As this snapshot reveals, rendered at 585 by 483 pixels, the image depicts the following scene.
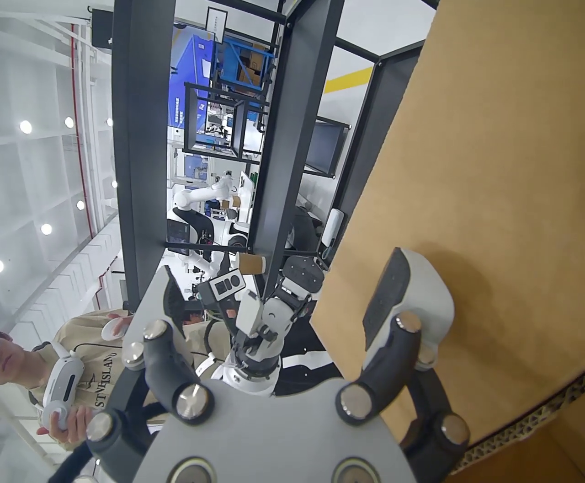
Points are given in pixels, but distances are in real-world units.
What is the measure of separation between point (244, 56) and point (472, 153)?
2.92m

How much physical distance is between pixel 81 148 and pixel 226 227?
15.170 feet

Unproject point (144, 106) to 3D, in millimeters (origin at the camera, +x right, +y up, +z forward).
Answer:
(-288, 267, 415)

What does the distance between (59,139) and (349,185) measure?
5.61 meters

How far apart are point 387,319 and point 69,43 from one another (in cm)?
623.8

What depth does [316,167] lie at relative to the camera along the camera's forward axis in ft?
5.59

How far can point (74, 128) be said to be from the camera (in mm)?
3892

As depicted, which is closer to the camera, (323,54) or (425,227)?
(425,227)

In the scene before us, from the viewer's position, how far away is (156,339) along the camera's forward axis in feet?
0.24

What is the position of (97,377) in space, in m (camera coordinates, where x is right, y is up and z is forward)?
(-0.563, -0.398, 0.608)

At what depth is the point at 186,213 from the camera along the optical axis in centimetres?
139.5

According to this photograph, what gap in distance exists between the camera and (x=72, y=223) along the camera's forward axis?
168.61 inches

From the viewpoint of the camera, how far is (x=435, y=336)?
76 mm

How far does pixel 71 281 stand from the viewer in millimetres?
3655

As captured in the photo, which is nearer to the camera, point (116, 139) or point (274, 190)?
point (116, 139)

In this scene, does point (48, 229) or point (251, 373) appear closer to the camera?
point (251, 373)

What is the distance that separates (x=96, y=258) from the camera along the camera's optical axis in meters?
4.07
